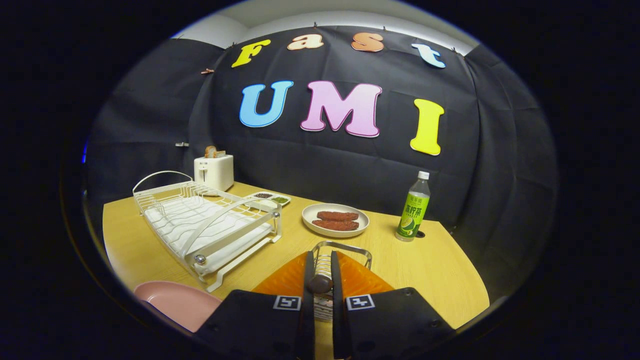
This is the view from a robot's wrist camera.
the spoon at (320,283) range from camera: 8.4 centimeters
more distant of the pale round dish at (335,220) / the green drink bottle at (414,210): the pale round dish
more remote of the table at (410,270) and the spot at pixel (359,151): the spot at pixel (359,151)
depth to the orange mat at (357,280): 9.1 centimeters
